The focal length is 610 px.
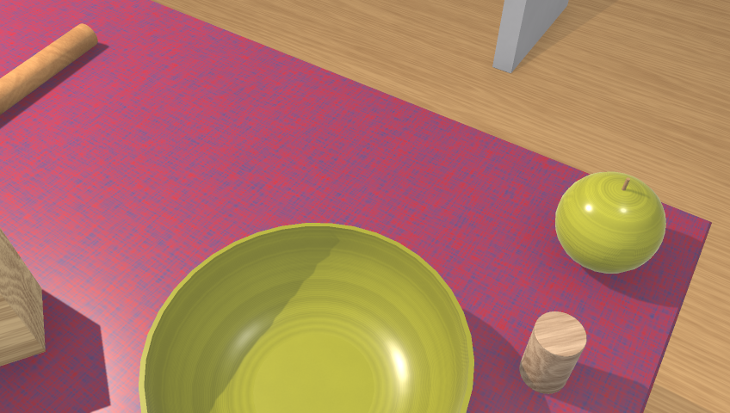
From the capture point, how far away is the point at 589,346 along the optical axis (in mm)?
410

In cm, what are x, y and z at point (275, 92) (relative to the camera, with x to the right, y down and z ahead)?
(-8.7, -11.1, 59.7)

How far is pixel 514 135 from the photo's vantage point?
1.670 meters

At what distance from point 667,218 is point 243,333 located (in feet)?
1.114

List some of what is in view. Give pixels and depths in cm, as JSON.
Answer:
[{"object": "cylinder", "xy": [552, 352], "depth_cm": 35.3}]

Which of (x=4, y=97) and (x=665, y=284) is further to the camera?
(x=4, y=97)

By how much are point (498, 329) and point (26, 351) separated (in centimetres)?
31.3

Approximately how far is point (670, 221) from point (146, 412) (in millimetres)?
403

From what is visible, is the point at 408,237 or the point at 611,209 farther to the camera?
the point at 408,237

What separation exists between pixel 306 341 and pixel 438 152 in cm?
21.6

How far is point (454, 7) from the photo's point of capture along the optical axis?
6.962 ft

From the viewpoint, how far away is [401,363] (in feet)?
1.287

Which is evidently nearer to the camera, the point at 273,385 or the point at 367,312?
the point at 273,385

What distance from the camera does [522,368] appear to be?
0.392m

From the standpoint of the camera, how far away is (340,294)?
0.422 meters

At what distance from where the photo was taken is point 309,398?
381mm

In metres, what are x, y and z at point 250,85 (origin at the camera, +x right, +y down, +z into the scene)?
(-0.113, -0.119, 0.605)

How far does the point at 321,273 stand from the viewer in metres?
0.424
